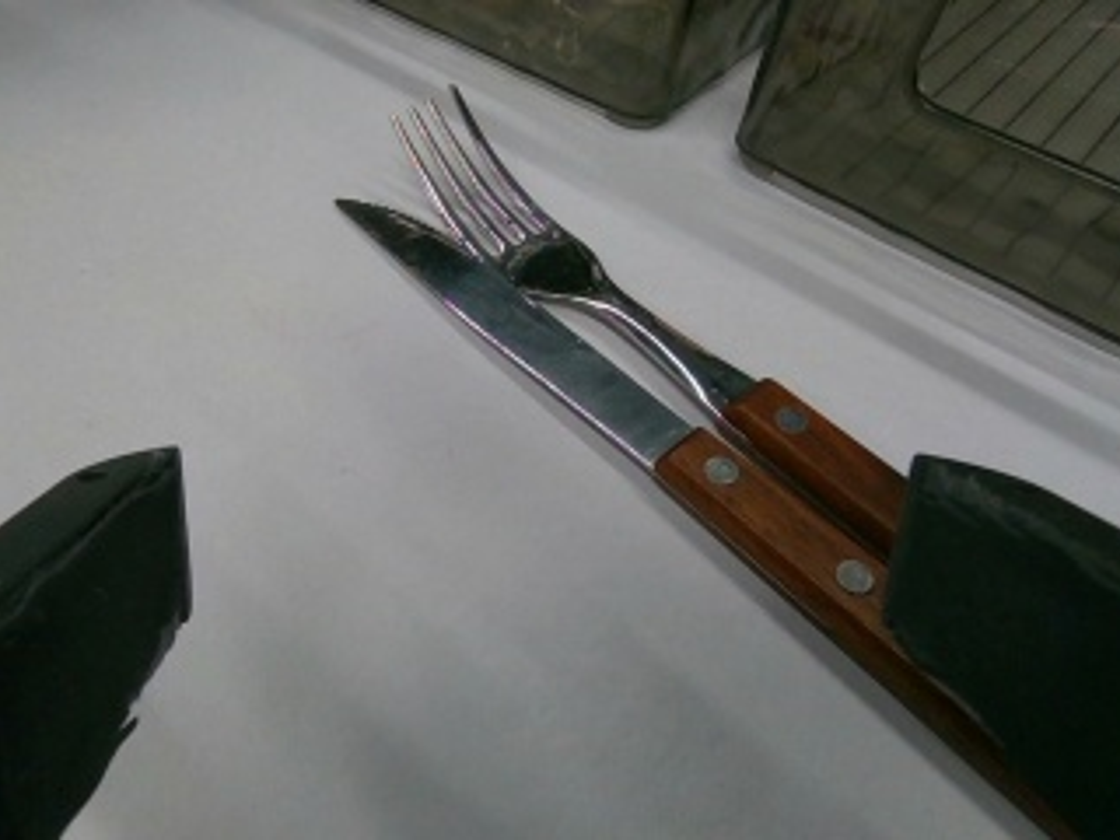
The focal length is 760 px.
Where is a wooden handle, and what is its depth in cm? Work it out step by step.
Pixel: (799, 442)
Edges: (801, 489), (846, 435)
Apparent size = sqrt((846 - 801)^2 + (489 - 435)^2) = 70 px
True size ≈ 1.3 cm
Depth = focal length * true size / apparent size = 760 * 1.3 / 70 = 14.1 cm
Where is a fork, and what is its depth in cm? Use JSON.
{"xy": [498, 218], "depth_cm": 18.8}
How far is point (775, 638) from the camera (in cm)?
12.6
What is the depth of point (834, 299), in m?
0.172
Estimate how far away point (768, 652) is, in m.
0.124
